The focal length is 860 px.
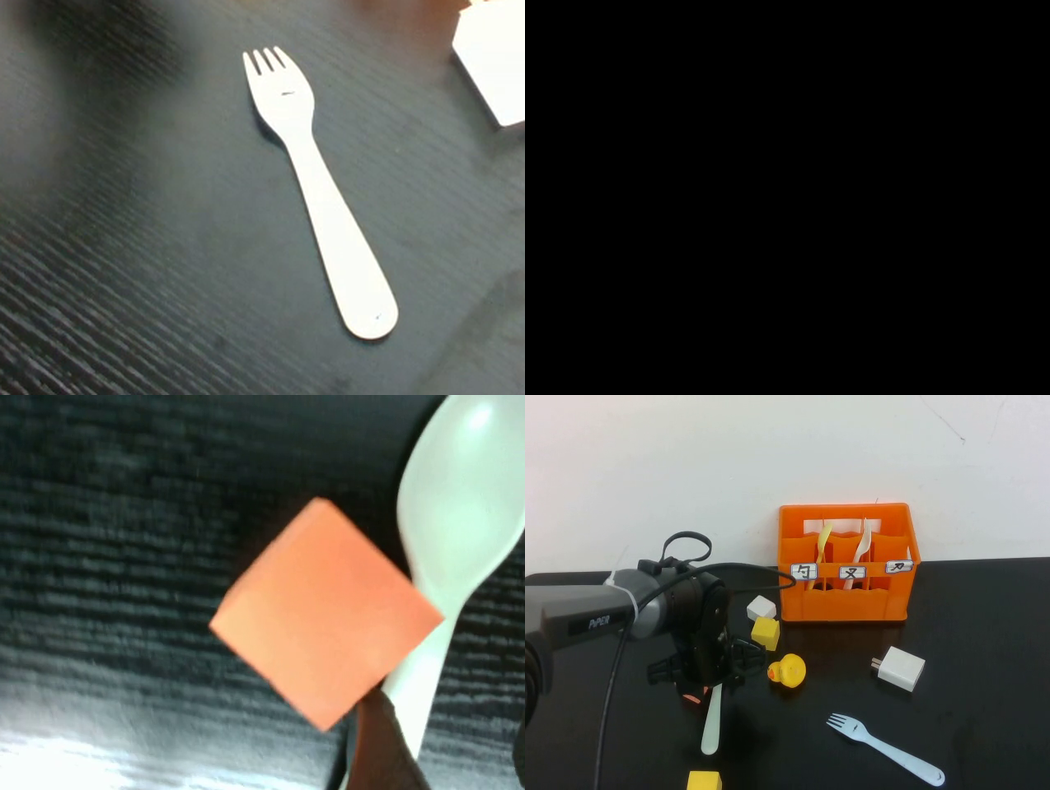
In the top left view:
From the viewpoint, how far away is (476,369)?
13.41 inches

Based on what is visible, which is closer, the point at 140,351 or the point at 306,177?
the point at 140,351

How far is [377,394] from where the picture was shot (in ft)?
1.096

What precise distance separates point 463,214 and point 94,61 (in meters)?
0.184

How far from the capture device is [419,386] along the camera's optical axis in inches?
13.23

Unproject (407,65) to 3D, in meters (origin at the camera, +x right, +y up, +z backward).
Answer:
(0.071, 0.064, -0.422)

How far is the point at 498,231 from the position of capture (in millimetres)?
375

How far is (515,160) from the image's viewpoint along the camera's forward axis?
1.298ft

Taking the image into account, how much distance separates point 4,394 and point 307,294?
0.123 m

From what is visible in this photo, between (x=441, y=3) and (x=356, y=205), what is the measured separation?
0.131 metres

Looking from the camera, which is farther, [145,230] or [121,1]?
[121,1]

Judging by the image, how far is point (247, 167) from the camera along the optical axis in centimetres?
38.7

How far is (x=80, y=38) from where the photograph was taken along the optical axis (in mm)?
421

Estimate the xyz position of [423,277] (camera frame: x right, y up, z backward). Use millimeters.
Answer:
(68, -34, -362)

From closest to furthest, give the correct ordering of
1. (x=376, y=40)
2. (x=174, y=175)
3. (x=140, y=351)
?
(x=140, y=351), (x=174, y=175), (x=376, y=40)

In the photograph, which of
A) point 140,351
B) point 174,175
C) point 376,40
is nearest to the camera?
point 140,351

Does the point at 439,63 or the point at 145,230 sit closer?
the point at 145,230

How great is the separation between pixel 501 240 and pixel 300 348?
10.3cm

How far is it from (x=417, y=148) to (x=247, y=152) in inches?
3.07

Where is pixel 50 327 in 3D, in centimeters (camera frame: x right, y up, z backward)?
(-8.3, -5.1, -34.5)

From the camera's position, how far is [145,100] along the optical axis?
404 millimetres

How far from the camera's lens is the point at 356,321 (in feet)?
1.140

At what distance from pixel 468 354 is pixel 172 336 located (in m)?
0.120
